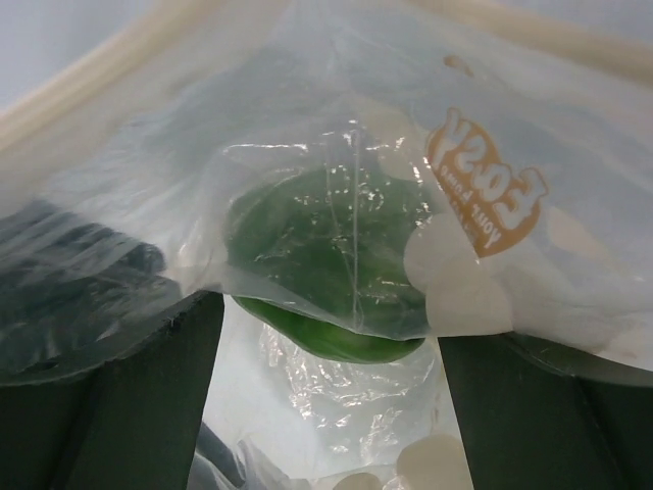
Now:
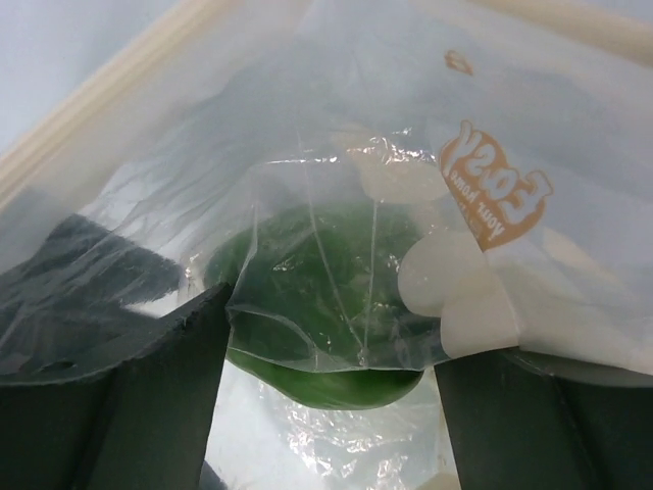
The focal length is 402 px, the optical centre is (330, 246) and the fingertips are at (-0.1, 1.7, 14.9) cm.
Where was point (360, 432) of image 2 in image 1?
[357, 387]
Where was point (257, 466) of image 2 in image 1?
[255, 419]
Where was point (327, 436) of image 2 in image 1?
[324, 391]
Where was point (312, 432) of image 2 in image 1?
[310, 388]
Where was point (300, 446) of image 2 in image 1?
[298, 400]
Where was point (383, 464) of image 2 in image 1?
[377, 418]
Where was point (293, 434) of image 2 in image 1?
[292, 389]
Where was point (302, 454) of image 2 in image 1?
[299, 408]
